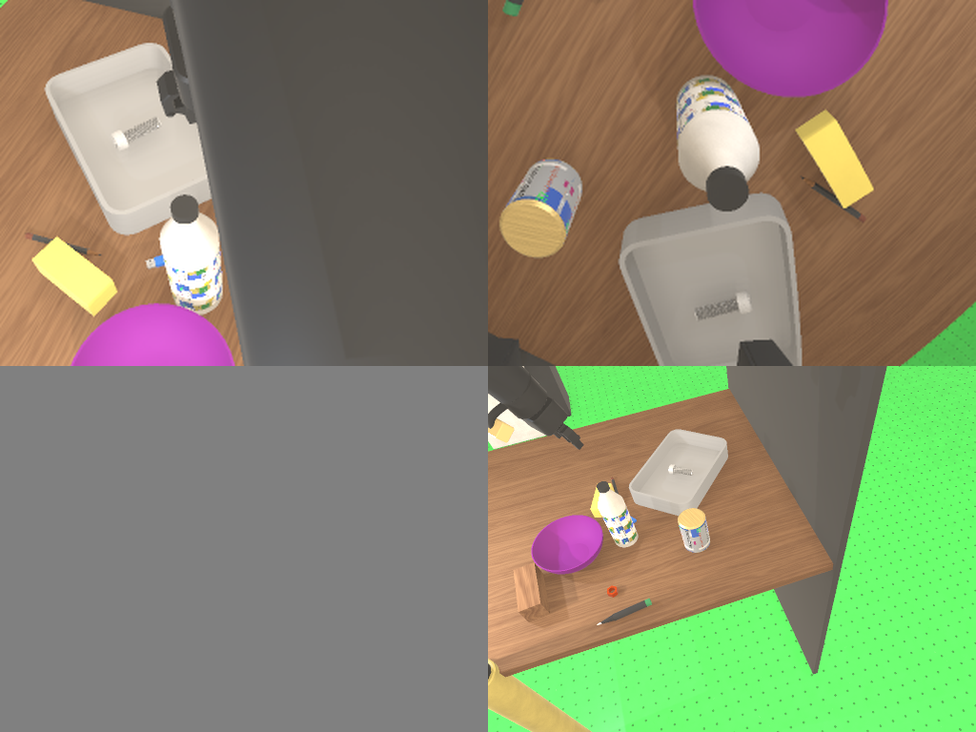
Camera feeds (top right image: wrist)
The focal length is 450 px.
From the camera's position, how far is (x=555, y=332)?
63.7 centimetres

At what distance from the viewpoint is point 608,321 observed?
63.5cm

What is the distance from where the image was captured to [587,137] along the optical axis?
50.1cm

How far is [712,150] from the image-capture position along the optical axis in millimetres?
337

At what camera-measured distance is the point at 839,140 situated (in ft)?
1.64

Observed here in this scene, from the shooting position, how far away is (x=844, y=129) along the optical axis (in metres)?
0.54

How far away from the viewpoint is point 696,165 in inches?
13.48

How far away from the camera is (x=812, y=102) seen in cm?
51.5

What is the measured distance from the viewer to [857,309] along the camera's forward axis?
0.68 meters
